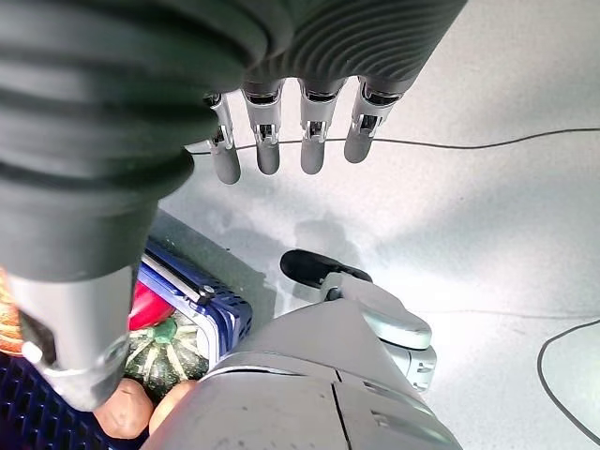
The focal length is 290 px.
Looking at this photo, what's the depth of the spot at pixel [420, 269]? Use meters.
0.618 meters
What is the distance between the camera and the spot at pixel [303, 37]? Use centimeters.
6.8 centimeters
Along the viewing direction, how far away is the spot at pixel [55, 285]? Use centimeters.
6.1 centimeters
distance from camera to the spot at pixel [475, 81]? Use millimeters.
610 millimeters
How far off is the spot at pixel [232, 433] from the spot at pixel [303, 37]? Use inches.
4.4 inches
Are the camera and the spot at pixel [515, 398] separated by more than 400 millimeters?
Yes
